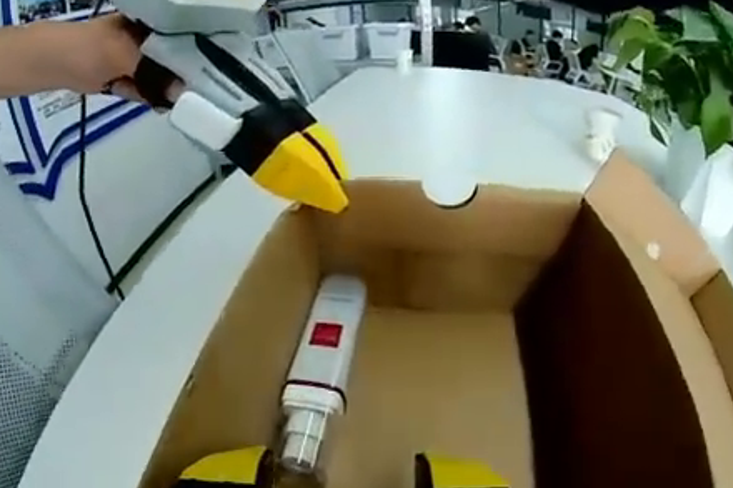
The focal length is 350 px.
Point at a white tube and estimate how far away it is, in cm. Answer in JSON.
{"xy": [315, 367], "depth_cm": 16.3}
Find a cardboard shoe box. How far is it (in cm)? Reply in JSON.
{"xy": [630, 342], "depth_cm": 10.2}
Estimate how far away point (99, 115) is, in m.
1.22
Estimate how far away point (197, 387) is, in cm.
9.8
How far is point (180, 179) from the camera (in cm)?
192.2
